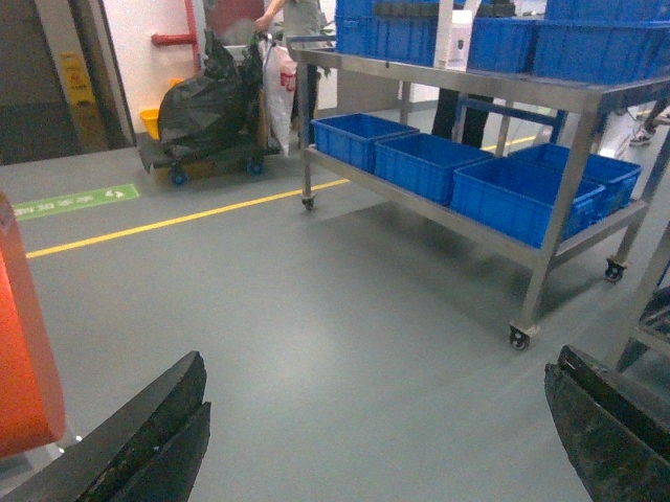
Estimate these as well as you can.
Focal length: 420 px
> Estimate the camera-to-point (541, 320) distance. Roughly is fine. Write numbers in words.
One hundred seventy-one centimetres.
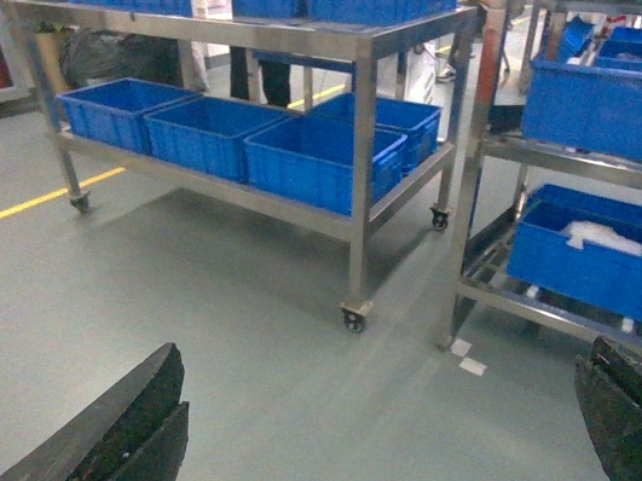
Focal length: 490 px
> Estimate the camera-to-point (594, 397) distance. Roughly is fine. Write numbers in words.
Ten centimetres.
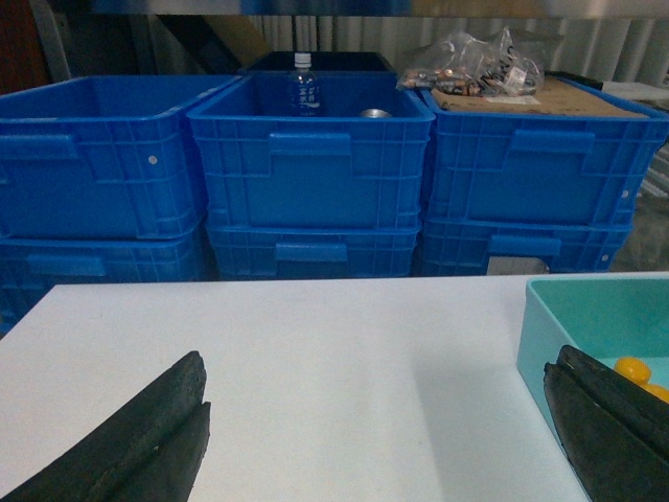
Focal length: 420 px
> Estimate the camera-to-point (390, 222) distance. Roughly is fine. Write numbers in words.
Sixty-one centimetres.
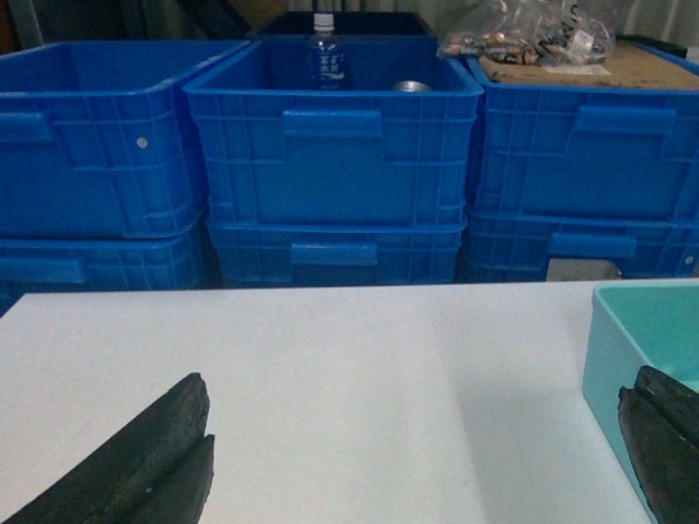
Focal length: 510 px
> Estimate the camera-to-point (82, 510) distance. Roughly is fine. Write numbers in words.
Seven centimetres.
